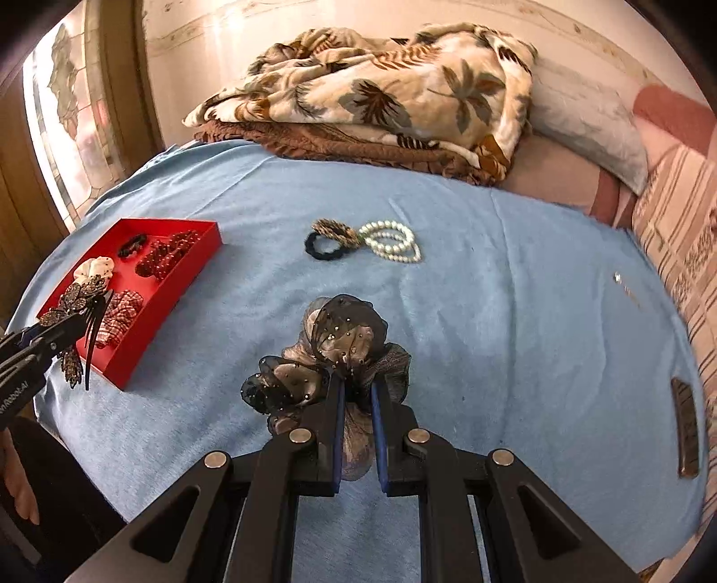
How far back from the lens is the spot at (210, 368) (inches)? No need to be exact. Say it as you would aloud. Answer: Nine inches
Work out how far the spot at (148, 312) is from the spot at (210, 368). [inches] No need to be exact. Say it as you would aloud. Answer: Four inches
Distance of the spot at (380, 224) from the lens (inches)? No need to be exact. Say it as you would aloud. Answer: Fourteen inches
